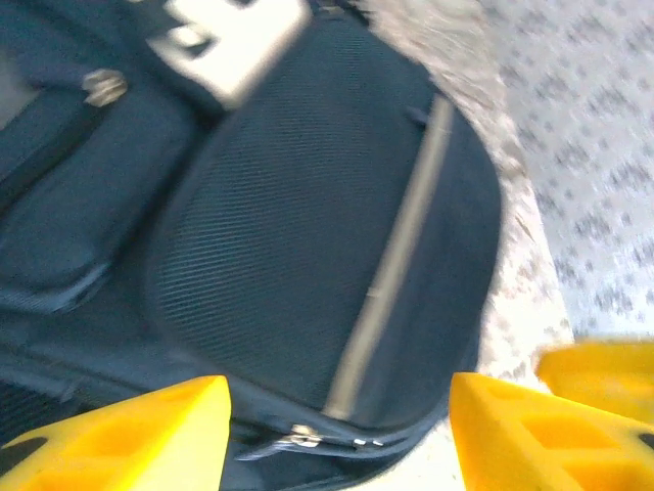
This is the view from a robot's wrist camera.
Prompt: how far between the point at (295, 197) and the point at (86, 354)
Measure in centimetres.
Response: The distance is about 10.9 cm.

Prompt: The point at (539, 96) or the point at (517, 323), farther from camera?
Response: The point at (539, 96), I'd say.

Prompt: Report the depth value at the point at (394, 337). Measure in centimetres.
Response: 20.5 cm.

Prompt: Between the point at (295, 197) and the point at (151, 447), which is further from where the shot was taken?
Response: The point at (295, 197), by depth.

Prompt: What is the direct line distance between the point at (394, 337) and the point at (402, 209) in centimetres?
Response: approx 7.3 cm

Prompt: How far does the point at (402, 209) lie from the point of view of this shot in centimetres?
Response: I'd estimate 23.0 cm.

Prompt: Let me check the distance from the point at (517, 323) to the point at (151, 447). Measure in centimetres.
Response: They're about 51.3 cm apart.

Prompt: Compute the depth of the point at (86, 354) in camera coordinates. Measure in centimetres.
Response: Somewhere near 15.0 cm.

